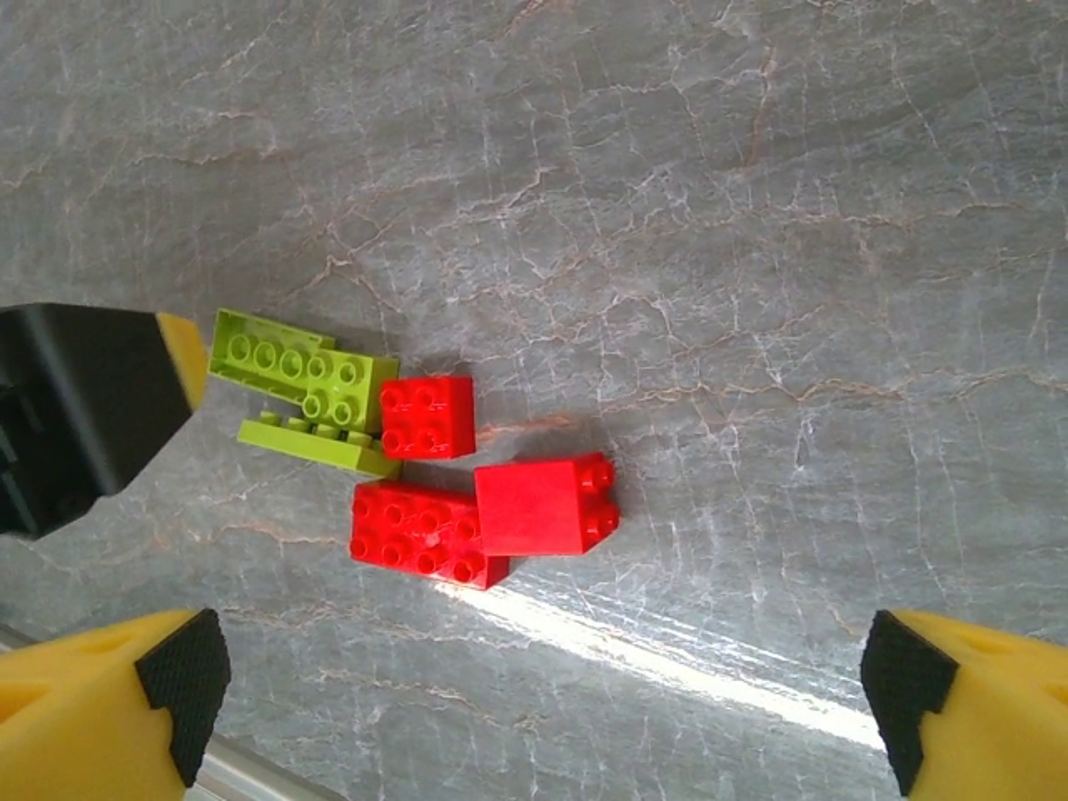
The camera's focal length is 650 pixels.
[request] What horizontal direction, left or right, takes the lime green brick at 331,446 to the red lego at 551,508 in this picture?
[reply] right
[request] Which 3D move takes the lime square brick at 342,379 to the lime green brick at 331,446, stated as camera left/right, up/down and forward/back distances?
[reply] left: 0.2 centimetres, down: 2.6 centimetres, back: 0.8 centimetres
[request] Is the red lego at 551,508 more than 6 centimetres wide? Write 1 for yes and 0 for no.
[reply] 0
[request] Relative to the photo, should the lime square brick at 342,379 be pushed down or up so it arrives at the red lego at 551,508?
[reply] down
